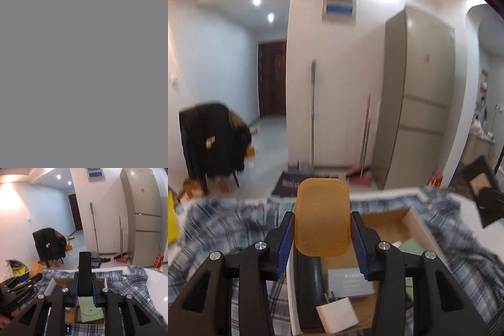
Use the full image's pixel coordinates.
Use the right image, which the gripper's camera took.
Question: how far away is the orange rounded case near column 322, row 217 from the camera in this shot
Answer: 10.9 centimetres from the camera.

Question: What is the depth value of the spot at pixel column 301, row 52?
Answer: 117.6 centimetres.

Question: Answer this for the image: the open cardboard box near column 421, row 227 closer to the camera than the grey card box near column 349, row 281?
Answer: No.

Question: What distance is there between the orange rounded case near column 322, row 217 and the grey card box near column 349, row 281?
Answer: That's roughly 15.1 centimetres.

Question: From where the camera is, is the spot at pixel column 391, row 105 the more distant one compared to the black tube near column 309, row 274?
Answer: Yes.

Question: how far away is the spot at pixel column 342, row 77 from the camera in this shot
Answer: Looks like 134.6 centimetres.

